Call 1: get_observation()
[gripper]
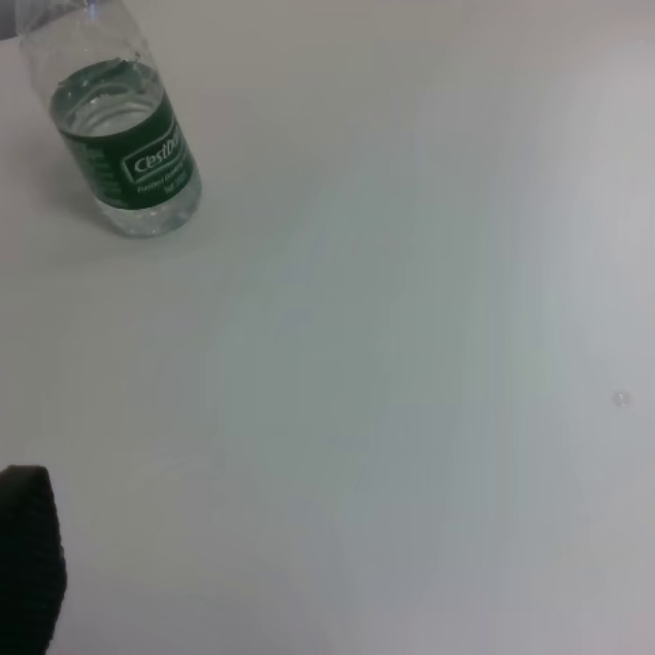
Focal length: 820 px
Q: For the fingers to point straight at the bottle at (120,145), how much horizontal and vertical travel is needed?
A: left 130 millimeters / up 2 millimeters
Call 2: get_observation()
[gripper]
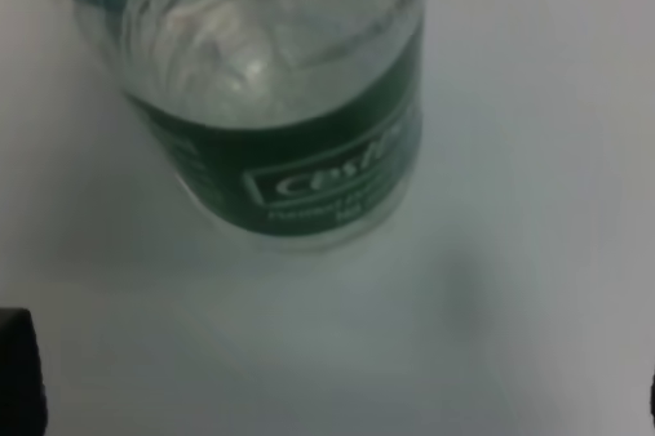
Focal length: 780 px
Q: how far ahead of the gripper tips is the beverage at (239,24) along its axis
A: 101 millimeters
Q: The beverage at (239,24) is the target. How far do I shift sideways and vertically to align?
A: left 26 millimeters / up 36 millimeters
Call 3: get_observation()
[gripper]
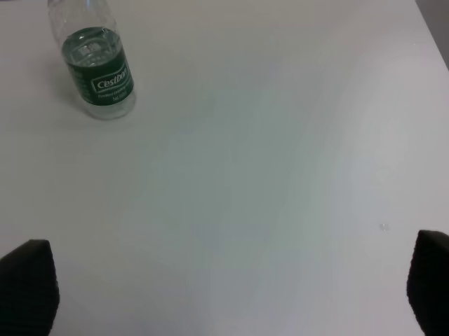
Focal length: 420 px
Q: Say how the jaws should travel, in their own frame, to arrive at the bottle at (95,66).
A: left 125 millimeters / up 11 millimeters / forward 314 millimeters
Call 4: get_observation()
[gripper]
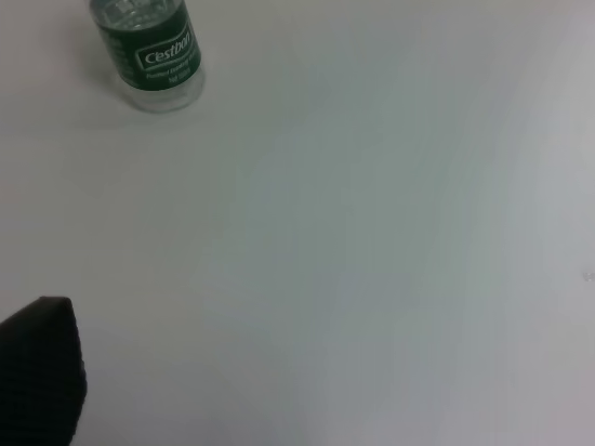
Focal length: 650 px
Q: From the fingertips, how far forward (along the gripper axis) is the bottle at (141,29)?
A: 314 millimeters
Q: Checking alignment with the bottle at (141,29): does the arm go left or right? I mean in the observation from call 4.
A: left
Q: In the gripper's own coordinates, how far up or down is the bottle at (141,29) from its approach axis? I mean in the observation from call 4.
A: up 11 millimeters
